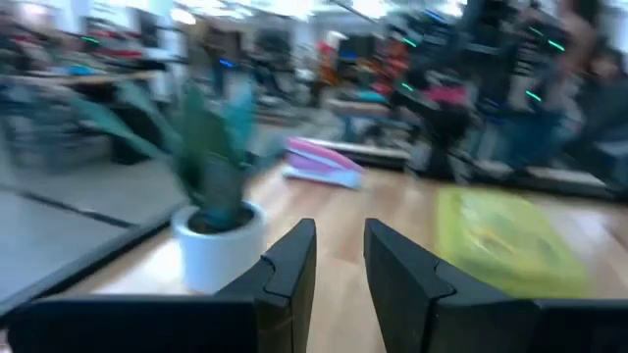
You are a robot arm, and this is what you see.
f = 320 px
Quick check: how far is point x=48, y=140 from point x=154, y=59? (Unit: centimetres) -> 149.2 centimetres
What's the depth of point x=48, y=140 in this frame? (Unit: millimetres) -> 2973 millimetres
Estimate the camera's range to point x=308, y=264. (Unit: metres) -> 0.079 metres
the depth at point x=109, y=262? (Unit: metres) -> 0.377 metres
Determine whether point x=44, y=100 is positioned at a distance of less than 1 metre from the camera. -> no
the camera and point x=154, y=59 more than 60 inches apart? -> yes
